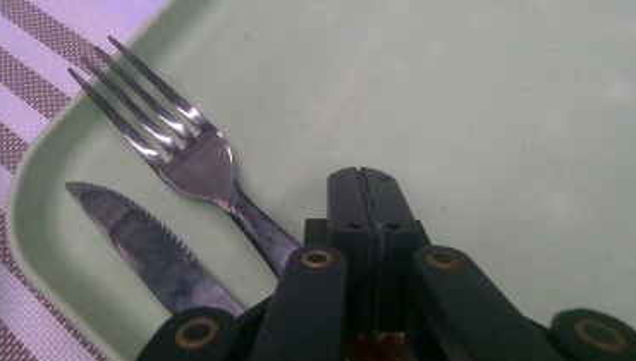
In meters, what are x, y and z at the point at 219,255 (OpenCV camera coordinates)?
(-0.030, 0.023, 0.115)

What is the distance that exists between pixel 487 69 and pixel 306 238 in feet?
0.292

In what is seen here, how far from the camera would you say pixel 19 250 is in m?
0.109

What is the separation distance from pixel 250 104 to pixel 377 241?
0.248 ft

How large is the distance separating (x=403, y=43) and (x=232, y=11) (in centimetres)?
6.7

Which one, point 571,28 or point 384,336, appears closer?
point 384,336

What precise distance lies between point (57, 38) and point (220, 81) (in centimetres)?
7.9

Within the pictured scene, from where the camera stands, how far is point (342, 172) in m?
0.111

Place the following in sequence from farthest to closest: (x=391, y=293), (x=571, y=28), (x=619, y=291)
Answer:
(x=571, y=28) > (x=619, y=291) > (x=391, y=293)

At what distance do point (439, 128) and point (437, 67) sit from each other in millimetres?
23

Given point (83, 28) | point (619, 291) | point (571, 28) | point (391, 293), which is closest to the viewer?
point (391, 293)

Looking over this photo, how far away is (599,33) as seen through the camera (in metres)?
0.127

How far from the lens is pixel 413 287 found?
0.071m

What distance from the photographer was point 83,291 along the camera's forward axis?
11.1cm

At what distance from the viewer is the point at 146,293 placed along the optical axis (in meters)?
0.113

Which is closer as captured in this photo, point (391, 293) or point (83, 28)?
point (391, 293)

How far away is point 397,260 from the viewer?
0.251ft

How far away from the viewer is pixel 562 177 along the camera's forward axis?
11.2 centimetres

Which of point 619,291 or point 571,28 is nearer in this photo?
point 619,291

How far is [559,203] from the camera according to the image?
0.110 m

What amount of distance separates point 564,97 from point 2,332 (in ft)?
0.636

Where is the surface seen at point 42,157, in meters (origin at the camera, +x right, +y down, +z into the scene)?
(-0.090, -0.008, 0.122)

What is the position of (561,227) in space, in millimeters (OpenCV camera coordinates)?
(71, 14, 107)
